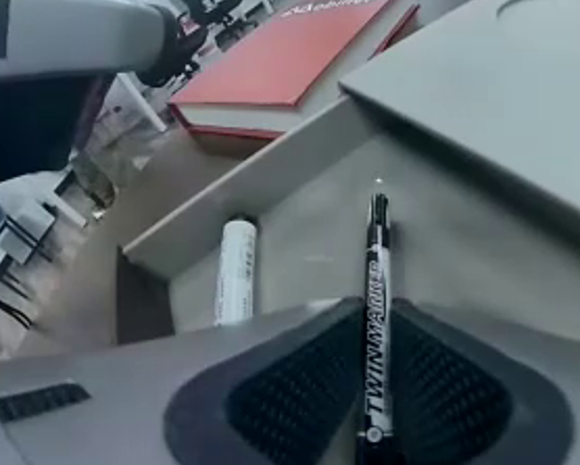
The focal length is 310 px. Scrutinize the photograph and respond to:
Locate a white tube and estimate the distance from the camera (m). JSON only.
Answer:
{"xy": [234, 267], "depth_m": 0.154}

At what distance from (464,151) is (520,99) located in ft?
0.109

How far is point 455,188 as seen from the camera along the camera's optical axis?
130 millimetres

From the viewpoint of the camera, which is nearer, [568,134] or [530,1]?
[568,134]

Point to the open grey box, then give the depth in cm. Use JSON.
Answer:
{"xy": [301, 211], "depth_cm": 17.3}

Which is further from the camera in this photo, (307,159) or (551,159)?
(307,159)

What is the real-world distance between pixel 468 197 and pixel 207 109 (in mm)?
223

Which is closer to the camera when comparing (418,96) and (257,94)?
(418,96)

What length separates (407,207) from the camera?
13.9 cm

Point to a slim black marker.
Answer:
(376, 251)

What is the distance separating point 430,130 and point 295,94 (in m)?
0.108

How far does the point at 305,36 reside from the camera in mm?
243

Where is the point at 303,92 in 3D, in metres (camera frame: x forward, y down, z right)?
(0.185, -0.087, 0.006)

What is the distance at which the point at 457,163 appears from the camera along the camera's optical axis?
0.443 ft

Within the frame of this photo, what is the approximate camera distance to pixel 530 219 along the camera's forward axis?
10.2 cm

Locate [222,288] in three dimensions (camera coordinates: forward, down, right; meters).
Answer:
(0.151, 0.026, -0.031)

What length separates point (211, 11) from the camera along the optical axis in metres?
2.875

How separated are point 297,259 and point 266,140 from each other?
11.9 cm

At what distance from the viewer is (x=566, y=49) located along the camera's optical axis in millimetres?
87

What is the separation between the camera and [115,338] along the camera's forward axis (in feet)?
0.434
